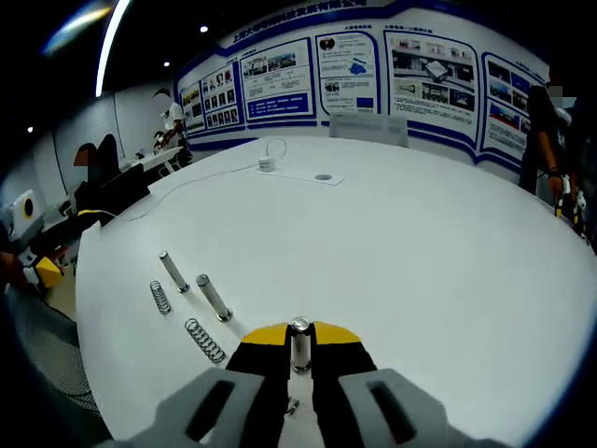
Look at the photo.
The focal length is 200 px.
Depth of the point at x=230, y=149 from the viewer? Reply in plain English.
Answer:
92.6 cm.
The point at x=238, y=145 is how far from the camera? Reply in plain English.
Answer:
It's about 293.7 cm away.
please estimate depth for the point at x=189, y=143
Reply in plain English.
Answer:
It's about 367.4 cm away.
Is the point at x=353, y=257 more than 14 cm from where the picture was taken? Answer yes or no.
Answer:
Yes
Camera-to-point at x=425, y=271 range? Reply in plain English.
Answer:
That's 20.3 cm.
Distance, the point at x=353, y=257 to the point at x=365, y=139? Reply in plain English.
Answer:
I'd say 90.9 cm.
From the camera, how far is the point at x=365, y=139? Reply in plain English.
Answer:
Maybe 92.9 cm.
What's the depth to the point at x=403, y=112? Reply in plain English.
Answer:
Roughly 148.9 cm from the viewpoint.
